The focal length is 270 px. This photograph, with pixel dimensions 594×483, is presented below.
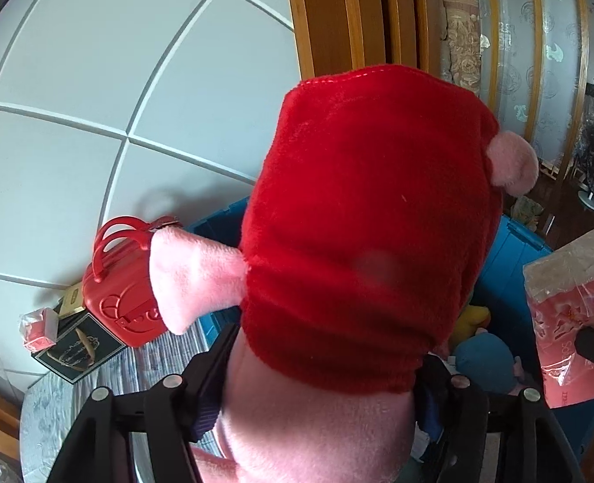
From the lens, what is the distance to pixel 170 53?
428 mm

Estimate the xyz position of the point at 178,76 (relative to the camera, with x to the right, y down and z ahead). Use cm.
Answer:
(-26.8, -37.0, 46.9)

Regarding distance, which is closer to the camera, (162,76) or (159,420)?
(159,420)

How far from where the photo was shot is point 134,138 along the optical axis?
489 mm

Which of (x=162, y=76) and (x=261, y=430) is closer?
(x=261, y=430)

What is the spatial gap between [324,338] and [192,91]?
2.063 ft

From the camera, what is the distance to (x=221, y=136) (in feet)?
2.000

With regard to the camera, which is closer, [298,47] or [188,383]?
[188,383]

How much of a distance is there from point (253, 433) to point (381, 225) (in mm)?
69

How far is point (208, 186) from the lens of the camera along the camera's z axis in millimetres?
662

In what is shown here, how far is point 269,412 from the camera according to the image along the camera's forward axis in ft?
0.213

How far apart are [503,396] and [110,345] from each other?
0.779 metres

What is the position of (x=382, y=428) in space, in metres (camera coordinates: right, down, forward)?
(0.025, 0.055, 0.062)

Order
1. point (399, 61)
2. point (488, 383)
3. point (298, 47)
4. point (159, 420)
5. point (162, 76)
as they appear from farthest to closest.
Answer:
point (399, 61) → point (298, 47) → point (162, 76) → point (488, 383) → point (159, 420)

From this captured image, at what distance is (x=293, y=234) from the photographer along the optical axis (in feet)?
0.230

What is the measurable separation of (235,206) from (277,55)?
43.8 centimetres

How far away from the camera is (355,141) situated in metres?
0.066

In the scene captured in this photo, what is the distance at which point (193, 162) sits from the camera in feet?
1.983

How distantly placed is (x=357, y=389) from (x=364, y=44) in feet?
2.246

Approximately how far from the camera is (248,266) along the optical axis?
0.253ft

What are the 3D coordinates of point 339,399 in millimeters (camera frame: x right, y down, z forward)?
(11, 44, 64)

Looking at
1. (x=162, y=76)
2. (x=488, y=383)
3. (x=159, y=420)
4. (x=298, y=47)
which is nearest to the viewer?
(x=159, y=420)

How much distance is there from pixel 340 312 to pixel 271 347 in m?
0.022
